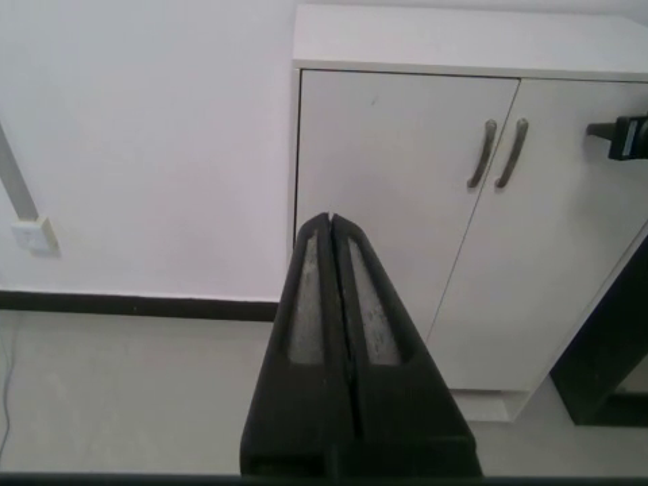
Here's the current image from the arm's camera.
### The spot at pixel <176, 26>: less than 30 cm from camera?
nope

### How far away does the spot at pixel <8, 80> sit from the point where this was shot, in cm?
66 cm

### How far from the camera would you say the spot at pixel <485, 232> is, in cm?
58 cm

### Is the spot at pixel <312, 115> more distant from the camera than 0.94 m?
nope

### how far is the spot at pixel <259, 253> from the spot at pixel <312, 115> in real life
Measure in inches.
20 in

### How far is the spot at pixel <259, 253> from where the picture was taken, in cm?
91 cm

